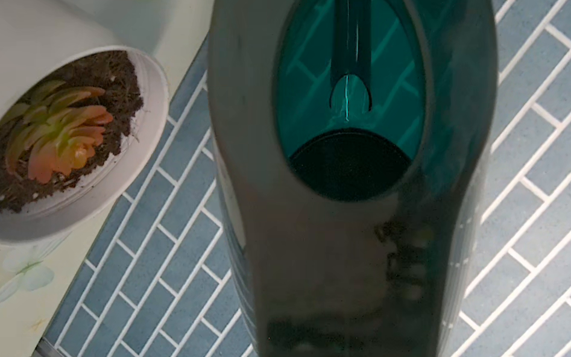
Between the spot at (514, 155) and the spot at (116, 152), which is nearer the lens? spot at (116, 152)
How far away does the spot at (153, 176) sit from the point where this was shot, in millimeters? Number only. 580
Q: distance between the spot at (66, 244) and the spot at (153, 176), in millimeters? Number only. 133
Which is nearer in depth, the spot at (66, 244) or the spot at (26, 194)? spot at (26, 194)
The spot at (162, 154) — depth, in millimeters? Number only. 571
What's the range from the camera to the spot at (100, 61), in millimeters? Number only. 260
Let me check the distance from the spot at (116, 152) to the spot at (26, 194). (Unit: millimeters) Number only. 63
